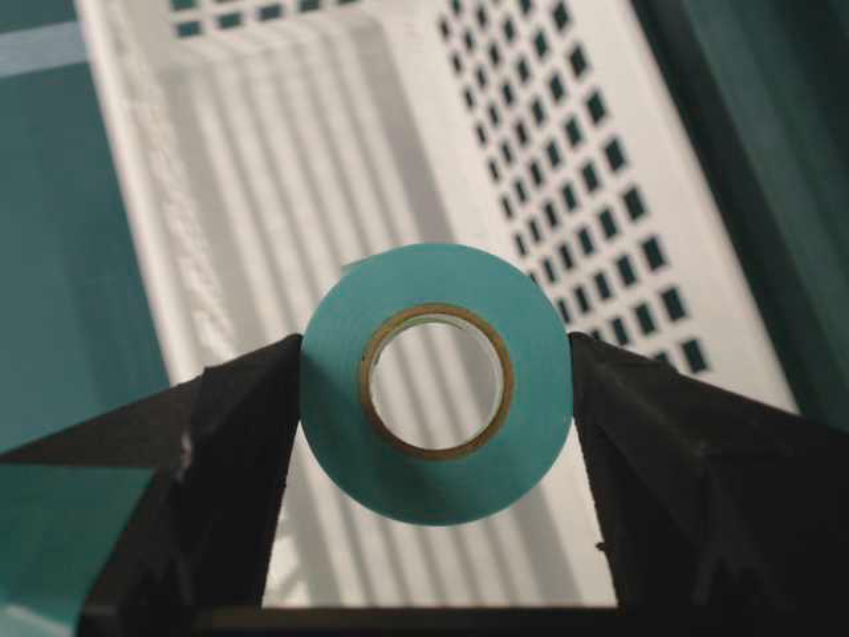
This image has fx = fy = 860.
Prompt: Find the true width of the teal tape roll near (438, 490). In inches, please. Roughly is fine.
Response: 2 in

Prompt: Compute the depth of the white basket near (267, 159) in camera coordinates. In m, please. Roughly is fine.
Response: 0.34 m

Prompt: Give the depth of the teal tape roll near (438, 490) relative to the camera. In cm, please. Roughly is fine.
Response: 15 cm

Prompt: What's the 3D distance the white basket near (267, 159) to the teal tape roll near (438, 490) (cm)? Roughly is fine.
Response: 22 cm

